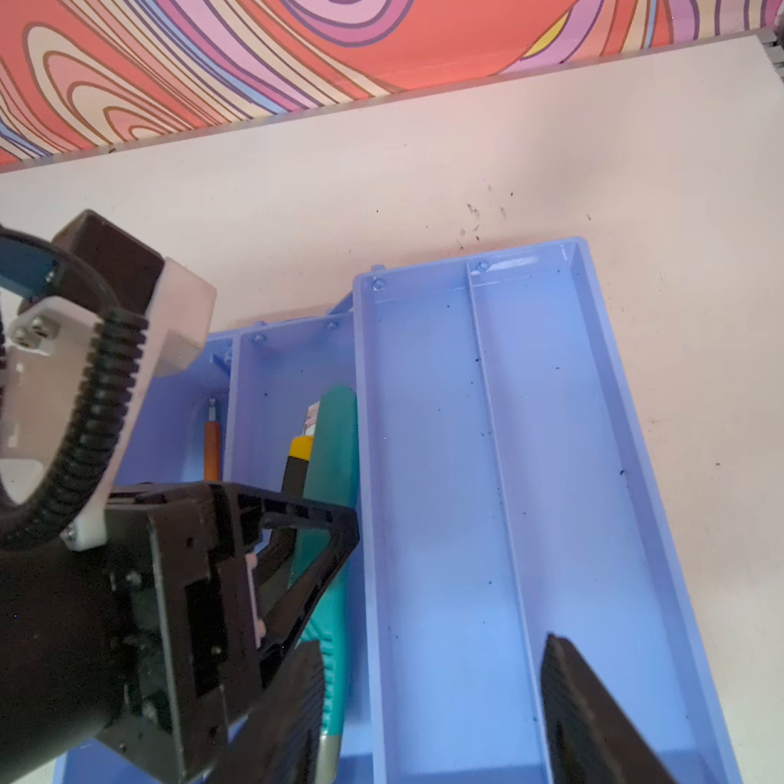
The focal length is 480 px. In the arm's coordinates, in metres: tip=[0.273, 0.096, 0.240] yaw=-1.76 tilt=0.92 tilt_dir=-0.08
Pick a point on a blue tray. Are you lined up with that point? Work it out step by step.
Blue tray: at (515, 532)
Spot straight below the gripper: (461, 649)
Offset right in the picture ≈ 0.027 m
Offset up in the picture ≈ 0.044 m
Picture right, in the arm's axes = (cos(yaw), sin(yaw)) = (cos(-1.76), sin(-1.76)) = (-0.188, -0.982)
Picture up, in the arm's axes = (-sin(yaw), cos(yaw)) = (0.982, -0.188)
Move = offset right * picture right + offset up * picture up = 0.027 * (-0.188, -0.982) + 0.044 * (0.982, -0.188) = (0.038, -0.035) m
New position = tip + move = (0.273, 0.096) + (0.038, -0.035) = (0.311, 0.061) m
Length of the move = sqrt(0.038^2 + (-0.035)^2) = 0.052 m
Lined up (within 0.02 m)? 0.052 >= 0.02, so no
